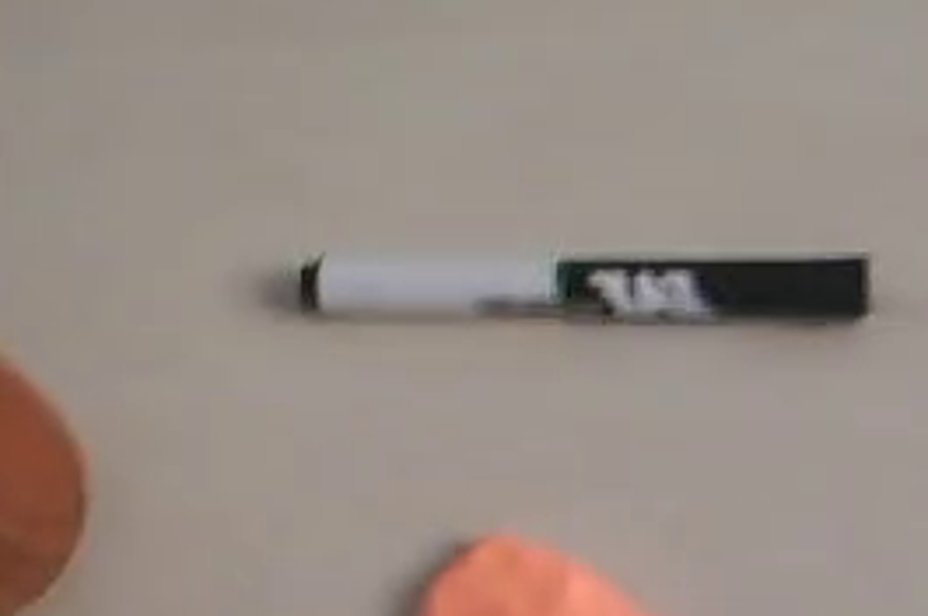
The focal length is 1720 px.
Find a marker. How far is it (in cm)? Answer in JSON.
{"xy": [597, 285], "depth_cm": 43.8}
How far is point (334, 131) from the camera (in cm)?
50.2
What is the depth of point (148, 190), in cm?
51.1
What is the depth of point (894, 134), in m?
0.45
